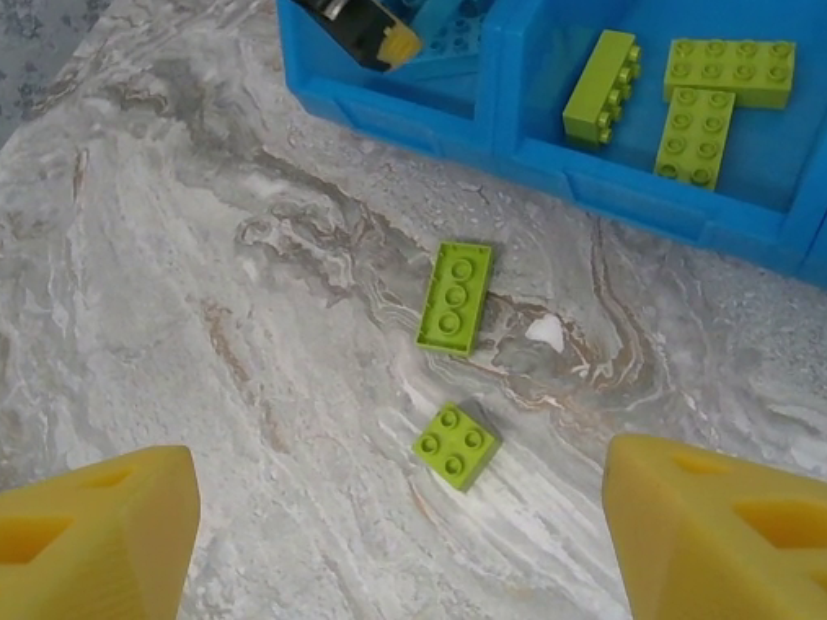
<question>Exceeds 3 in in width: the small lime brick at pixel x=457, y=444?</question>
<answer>no</answer>
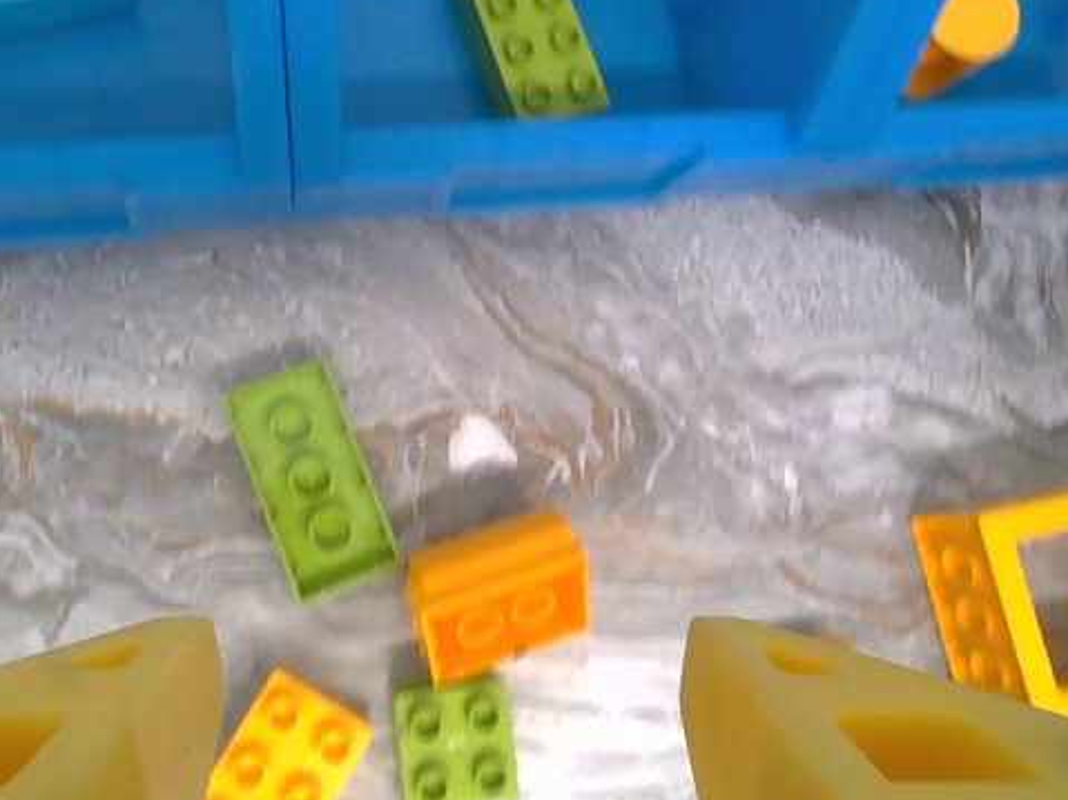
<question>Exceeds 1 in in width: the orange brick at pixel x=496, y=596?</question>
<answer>yes</answer>
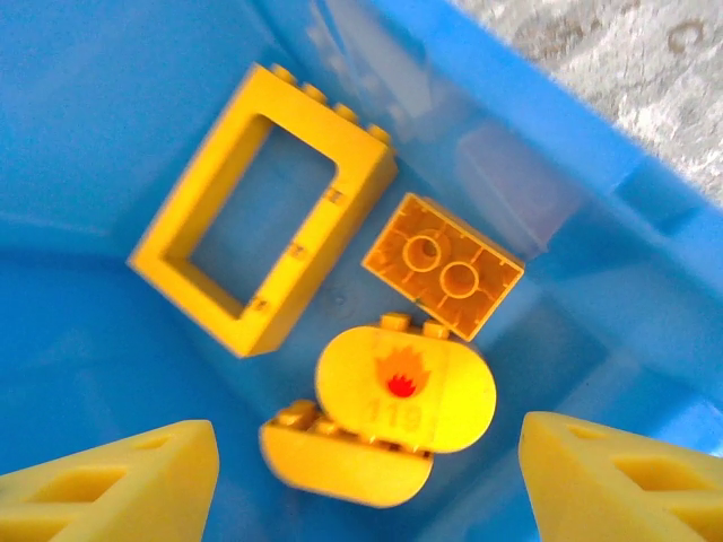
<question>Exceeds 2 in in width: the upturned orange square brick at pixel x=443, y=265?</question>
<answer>no</answer>
